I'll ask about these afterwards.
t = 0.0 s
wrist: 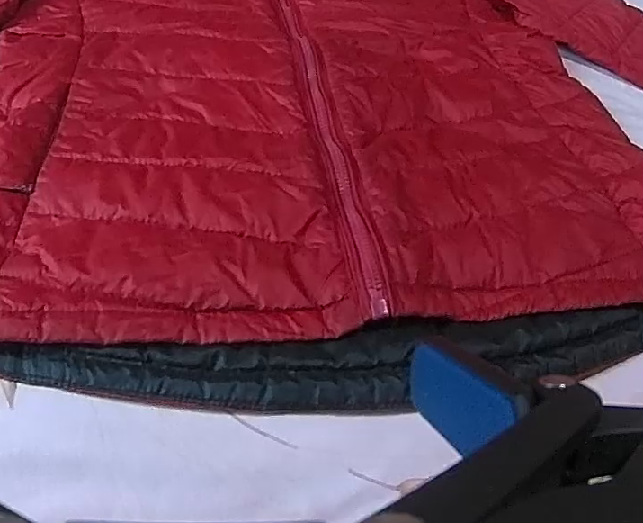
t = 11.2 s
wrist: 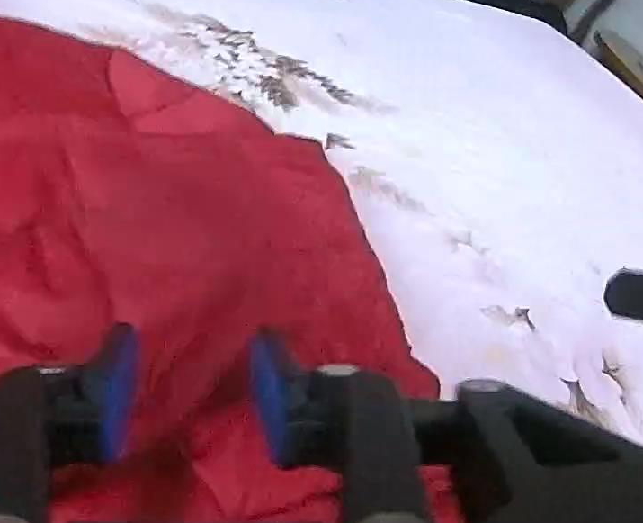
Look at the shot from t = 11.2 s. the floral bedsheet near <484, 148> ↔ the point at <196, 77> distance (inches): 9.1
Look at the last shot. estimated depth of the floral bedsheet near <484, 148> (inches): 19.6
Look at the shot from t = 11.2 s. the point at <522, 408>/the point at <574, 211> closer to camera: point at <522, 408>
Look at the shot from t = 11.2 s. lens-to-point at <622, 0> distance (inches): 75.3
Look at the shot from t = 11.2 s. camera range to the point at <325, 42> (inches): 19.5
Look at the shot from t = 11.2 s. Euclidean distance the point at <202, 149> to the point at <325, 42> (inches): 9.5
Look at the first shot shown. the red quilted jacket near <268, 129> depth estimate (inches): 14.2
